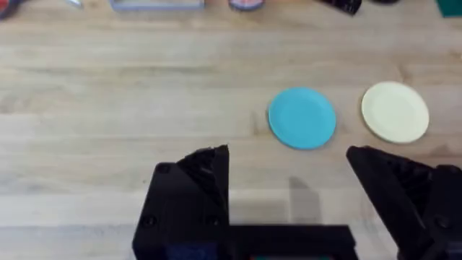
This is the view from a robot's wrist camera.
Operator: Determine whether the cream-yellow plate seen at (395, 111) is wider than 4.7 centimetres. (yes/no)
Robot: Yes.
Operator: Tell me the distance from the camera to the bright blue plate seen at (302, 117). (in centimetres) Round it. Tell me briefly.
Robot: Around 45 centimetres.
